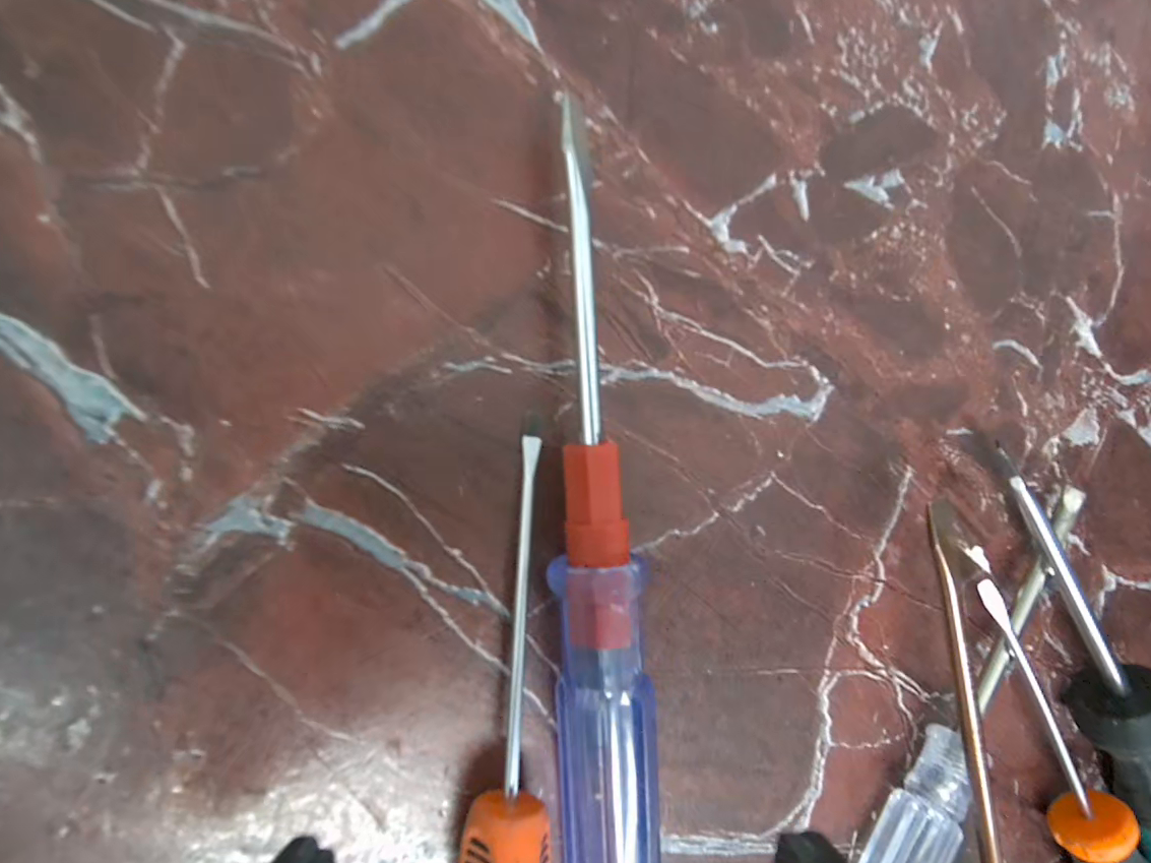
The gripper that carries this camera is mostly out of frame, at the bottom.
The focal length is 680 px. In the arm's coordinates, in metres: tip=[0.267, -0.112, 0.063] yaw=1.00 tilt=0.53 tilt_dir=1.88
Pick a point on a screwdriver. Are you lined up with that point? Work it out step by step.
Screwdriver: pixel (605, 699)
Going straight down, the gripper lands at: (466, 715)
Error right in the picture ~ 0.026 m
Error up in the picture ~ 0.005 m
Picture right, in the arm's axes = (cos(yaw), sin(yaw)) = (cos(1.00), sin(1.00)) = (0.540, 0.841)
Picture up, in the arm's axes = (-sin(yaw), cos(yaw)) = (-0.841, 0.540)
Move = error right * picture right + error up * picture up = 0.026 * (0.540, 0.841) + 0.005 * (-0.841, 0.540) = (0.010, 0.025) m
Target = tip + move = (0.267, -0.112) + (0.010, 0.025) = (0.277, -0.087) m
Length of the move = sqrt(0.010**2 + 0.025**2) = 0.027 m
Lined up (within 0.02 m)? 0.027 >= 0.02, so no
